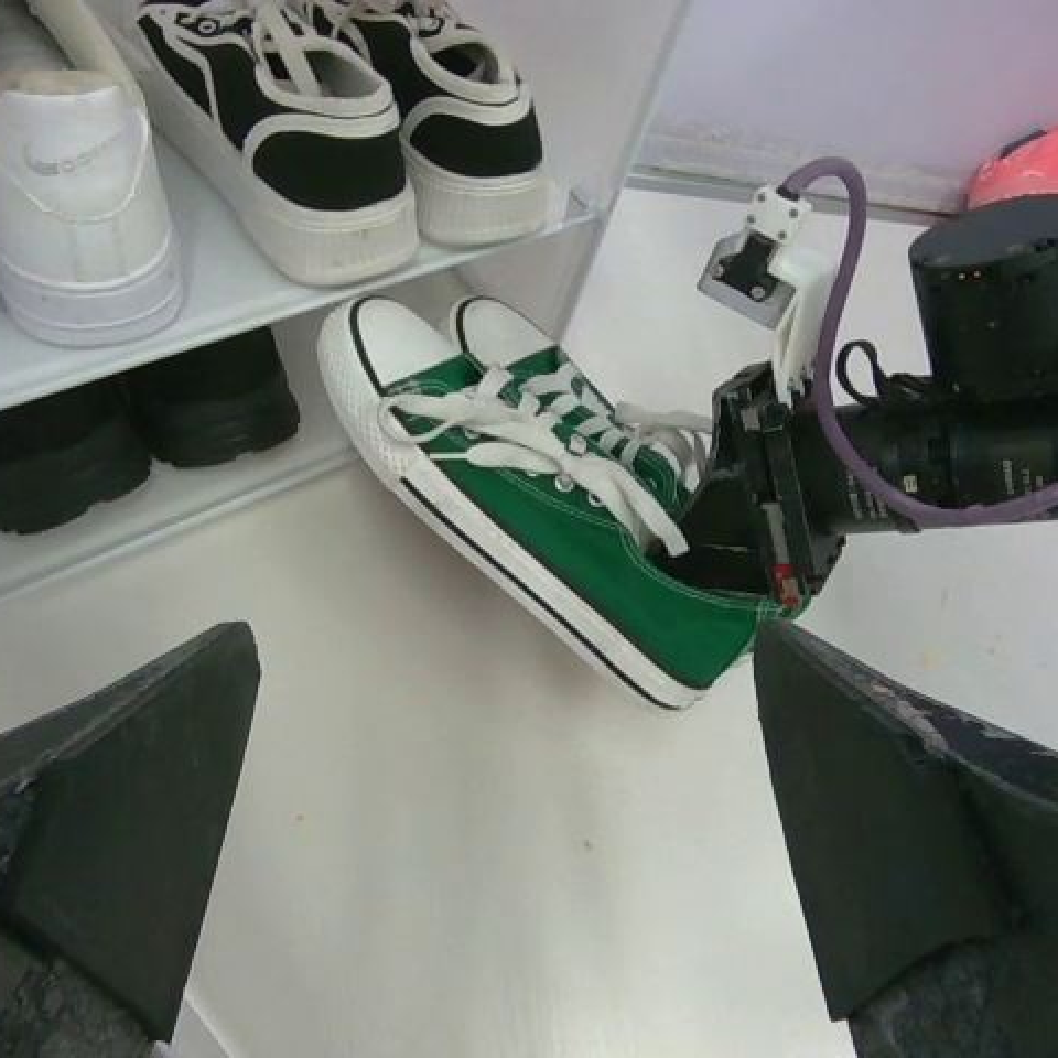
> With x increasing toward the image's left edge, which of the plain black shoe at (51, 457) or the black sneaker at (214, 406) has the smaller x?
A) the black sneaker
B) the plain black shoe
A) the black sneaker
> Copying the photo's arrangement of the black sneaker at (214, 406) and the plain black shoe at (51, 457) onto a shelf, which side would the plain black shoe at (51, 457) occupy, right or left?
A) right
B) left
B) left
> After exchanging the positions of the white sneaker at (42, 111) and the black sneaker at (214, 406), would the camera see the black sneaker at (214, 406) as the nearer of the two?
A) no
B) yes
B) yes
> If a line-scan sensor read this frame column by column starting from the left edge, which would it capture first, the green sneaker at (547, 512) or the white sneaker at (42, 111)?
A) the white sneaker
B) the green sneaker
A) the white sneaker
> Imagine looking back at the camera from the far side of the scene. Would the white sneaker at (42, 111) be on your left or right compared to the green sneaker at (547, 512)?
A) left
B) right
B) right
> Trimming the picture strip by strip from its top, does the white sneaker at (42, 111) survive longer than the plain black shoe at (51, 457)?
A) no
B) yes
A) no
